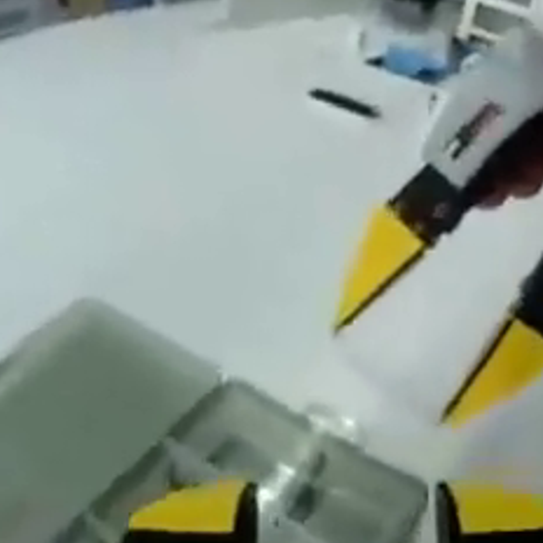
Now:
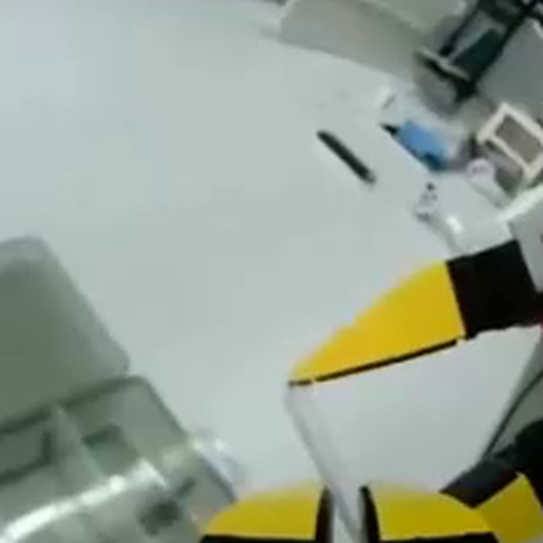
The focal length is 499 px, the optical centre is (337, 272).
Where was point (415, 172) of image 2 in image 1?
[415, 90]
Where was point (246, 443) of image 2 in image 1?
[360, 402]
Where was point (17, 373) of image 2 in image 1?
[119, 425]
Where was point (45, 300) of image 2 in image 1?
[119, 349]
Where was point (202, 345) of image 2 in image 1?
[282, 328]
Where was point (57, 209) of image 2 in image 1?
[96, 265]
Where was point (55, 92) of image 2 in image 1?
[48, 165]
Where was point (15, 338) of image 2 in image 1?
[104, 395]
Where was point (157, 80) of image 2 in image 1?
[139, 112]
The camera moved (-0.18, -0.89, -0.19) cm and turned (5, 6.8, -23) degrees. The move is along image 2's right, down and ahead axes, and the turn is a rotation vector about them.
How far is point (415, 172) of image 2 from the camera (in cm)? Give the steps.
Match in image 1: (415, 90)
Lens distortion: too large to triangulate
Estimated depth: about 90.7 cm
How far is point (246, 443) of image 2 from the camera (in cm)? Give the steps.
Match in image 1: (360, 402)
Lens distortion: too large to triangulate
Estimated depth: about 29.8 cm
